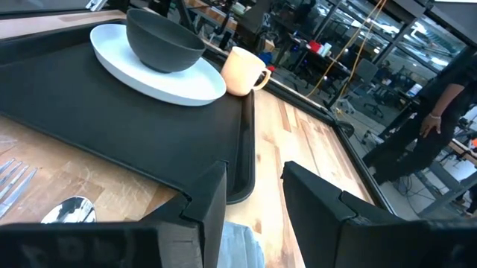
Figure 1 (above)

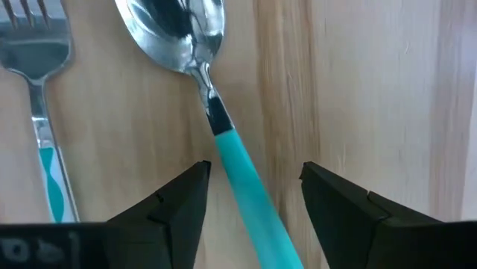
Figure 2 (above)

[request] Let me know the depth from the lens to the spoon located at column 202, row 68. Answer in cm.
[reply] 10.4
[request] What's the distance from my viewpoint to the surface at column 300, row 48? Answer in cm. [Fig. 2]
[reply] 10.5
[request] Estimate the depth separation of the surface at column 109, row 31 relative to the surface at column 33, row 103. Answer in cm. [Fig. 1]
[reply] 18.4
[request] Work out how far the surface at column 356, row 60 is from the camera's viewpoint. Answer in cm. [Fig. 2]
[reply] 10.7
